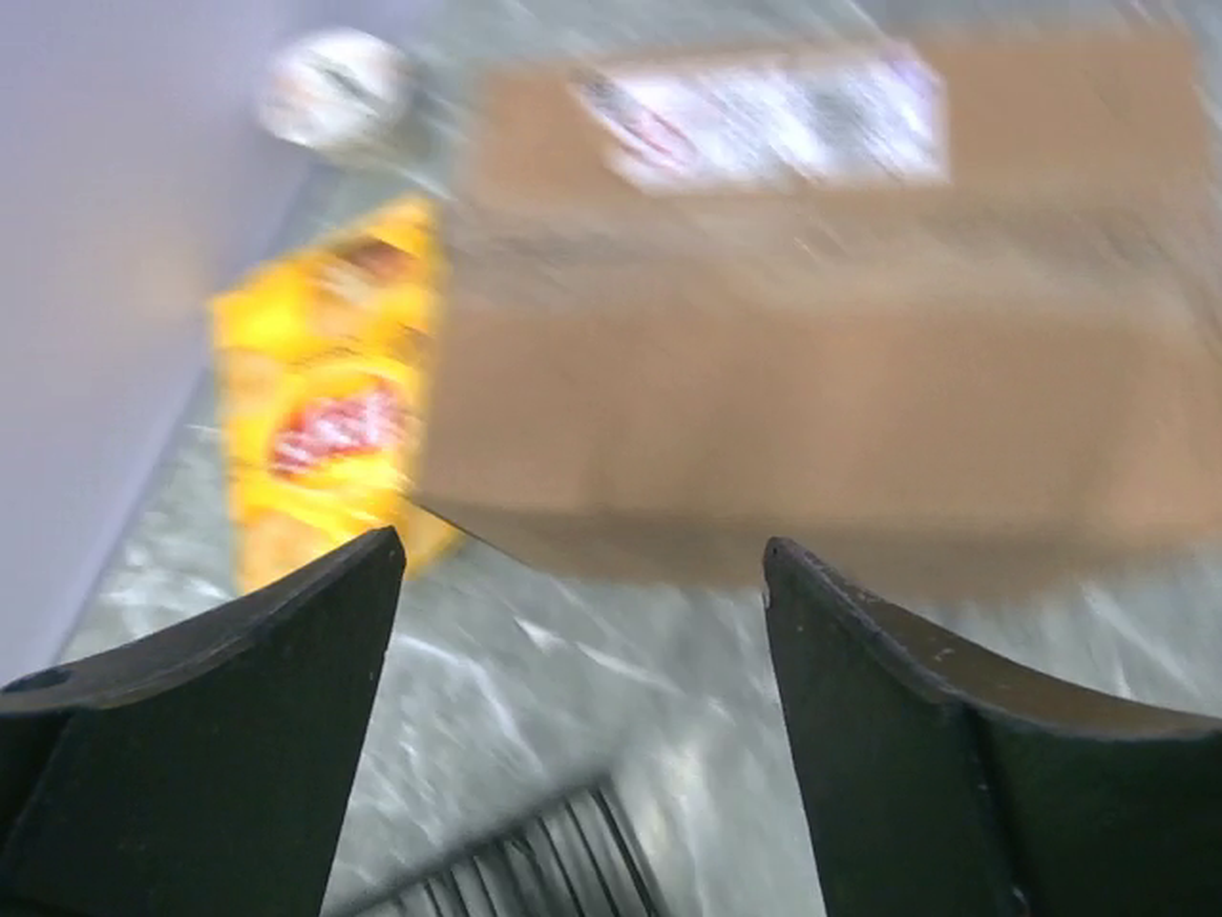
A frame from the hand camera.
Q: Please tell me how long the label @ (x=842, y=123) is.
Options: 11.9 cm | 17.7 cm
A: 11.9 cm
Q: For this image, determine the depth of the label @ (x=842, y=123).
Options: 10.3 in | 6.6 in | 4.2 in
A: 10.3 in
